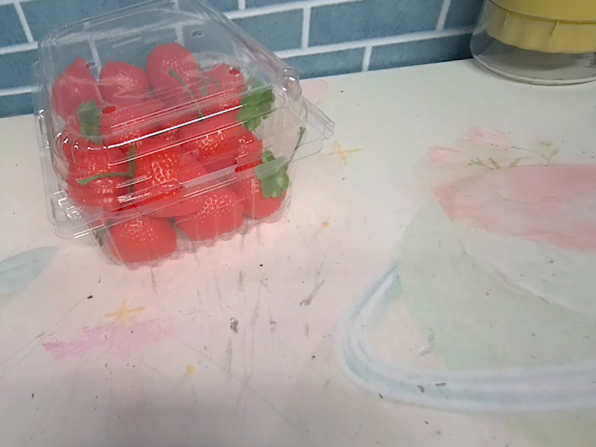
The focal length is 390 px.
[INFO] nearer of the spot at pixel [361, 113] and the spot at pixel [139, 153]: The spot at pixel [139, 153].
[INFO] viewer distance to the spot at pixel [233, 288]: 8.8 in.
[INFO] the spot at pixel [361, 113] → the spot at pixel [242, 405] length: 9.7 in.
[INFO] point-to-point distance the spot at pixel [233, 288]–the spot at pixel [227, 437]: 3.0 in.
[INFO] proximity winner the spot at pixel [376, 149] vs the spot at pixel [242, 405]: The spot at pixel [242, 405].
[INFO] depth of the spot at pixel [297, 330]: 8.3 in.
[INFO] estimated depth of the spot at pixel [227, 437]: 6.7 in.
